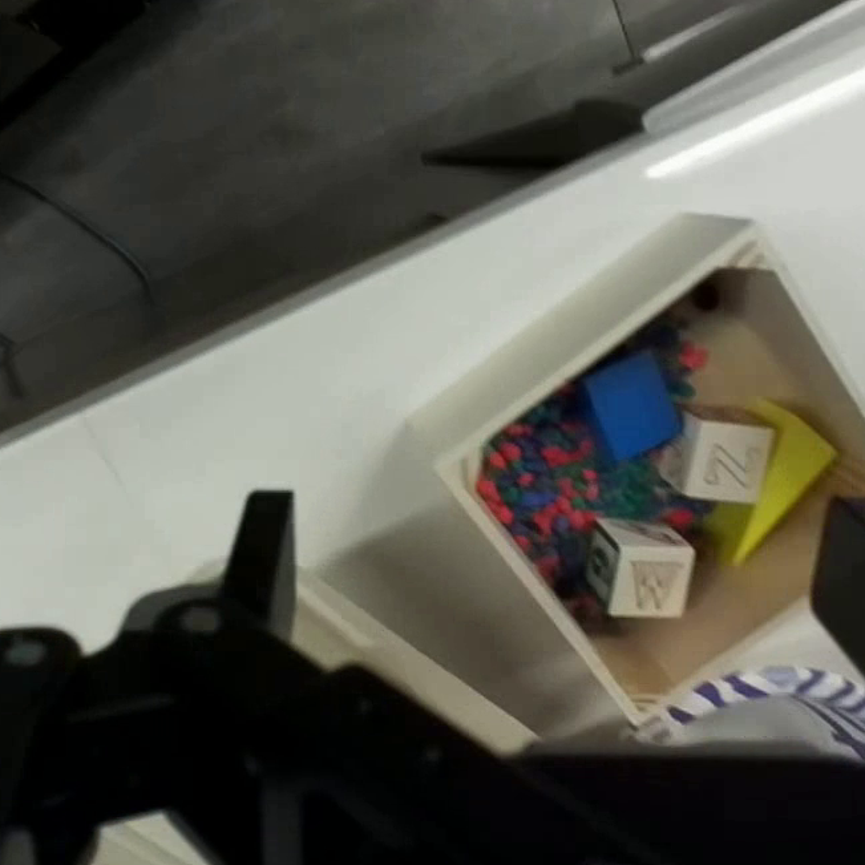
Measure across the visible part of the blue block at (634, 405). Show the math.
Physical size ≈ 3.2 cm
Opposite edges: (591, 423), (668, 392)
Apparent size = sqrt((668 - 591)^2 + (423 - 392)^2) = 83 px
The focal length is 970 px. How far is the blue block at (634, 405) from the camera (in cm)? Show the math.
Distance from the camera = focal length * physical size / apparent size = 970 * 3.2 / 83 = 37.4 cm
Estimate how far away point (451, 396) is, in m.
0.368
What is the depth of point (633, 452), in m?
0.369
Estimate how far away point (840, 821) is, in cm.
8.7
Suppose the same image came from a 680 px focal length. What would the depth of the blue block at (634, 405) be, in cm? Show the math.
Distance from the camera = focal length * physical size / apparent size = 680 * 3.2 / 83 = 26.2 cm
